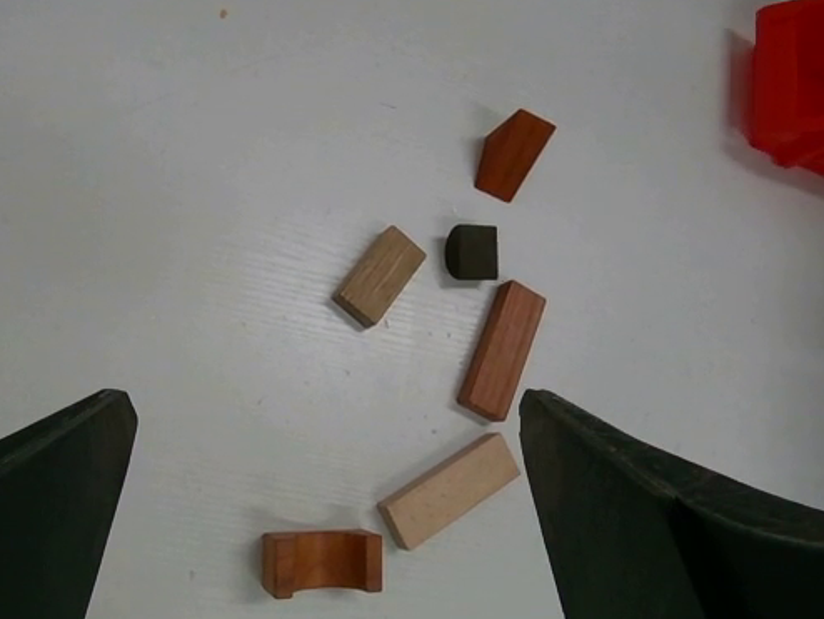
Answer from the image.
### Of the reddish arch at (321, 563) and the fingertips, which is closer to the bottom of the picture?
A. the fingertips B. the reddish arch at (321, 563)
B

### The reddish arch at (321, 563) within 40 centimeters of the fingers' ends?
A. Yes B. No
A

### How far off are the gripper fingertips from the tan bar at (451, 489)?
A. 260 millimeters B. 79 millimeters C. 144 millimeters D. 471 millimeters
A

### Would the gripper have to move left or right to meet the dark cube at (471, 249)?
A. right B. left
A

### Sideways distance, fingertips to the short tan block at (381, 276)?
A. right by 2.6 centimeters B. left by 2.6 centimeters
A

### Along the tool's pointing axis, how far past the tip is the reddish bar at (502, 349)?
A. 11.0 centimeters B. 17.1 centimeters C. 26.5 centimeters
B

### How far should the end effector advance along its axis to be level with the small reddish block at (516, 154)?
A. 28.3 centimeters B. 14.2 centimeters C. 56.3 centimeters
A

